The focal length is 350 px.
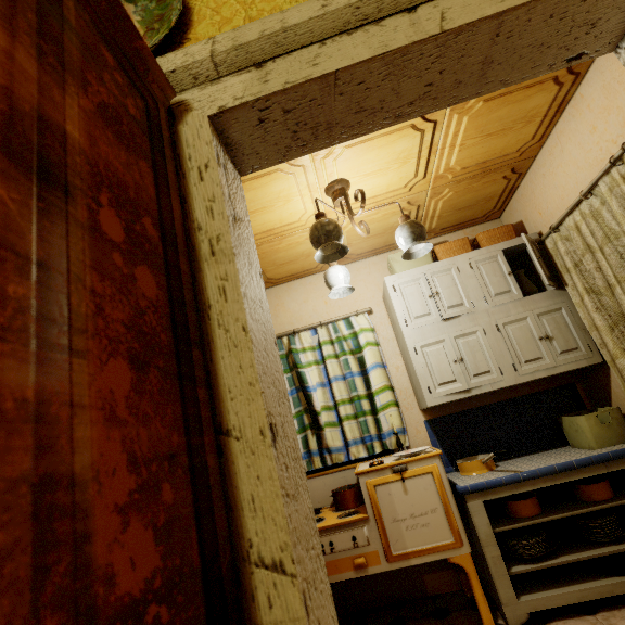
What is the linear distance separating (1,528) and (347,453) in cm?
297

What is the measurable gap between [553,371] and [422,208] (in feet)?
5.33

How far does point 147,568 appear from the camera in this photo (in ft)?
1.19

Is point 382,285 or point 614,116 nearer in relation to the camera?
point 614,116

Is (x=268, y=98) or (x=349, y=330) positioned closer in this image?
(x=268, y=98)

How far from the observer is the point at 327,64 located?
2.81ft

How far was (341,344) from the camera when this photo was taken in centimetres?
326

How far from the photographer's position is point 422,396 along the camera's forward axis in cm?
271

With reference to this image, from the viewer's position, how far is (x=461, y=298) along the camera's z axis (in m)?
2.81

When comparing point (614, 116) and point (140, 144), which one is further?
point (614, 116)

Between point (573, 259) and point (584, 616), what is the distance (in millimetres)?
2213

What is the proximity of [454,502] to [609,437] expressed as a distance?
3.81ft

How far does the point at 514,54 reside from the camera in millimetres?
926

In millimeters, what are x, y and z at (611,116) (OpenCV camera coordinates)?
(1682, -1097, 1992)

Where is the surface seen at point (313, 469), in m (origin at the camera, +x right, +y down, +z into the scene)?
(0.01, 1.37, 2.98)

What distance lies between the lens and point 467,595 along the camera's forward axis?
2.48 meters

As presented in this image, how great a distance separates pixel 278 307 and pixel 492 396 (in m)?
2.15

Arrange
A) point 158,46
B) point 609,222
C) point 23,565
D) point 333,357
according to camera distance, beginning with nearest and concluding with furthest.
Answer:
point 23,565, point 158,46, point 609,222, point 333,357

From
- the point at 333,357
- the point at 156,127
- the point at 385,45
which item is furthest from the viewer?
the point at 333,357

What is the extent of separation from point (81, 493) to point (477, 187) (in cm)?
325

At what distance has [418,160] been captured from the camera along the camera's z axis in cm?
242

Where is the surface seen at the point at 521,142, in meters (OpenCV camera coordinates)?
(1.48, -1.20, 2.51)

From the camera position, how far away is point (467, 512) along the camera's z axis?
230 centimetres
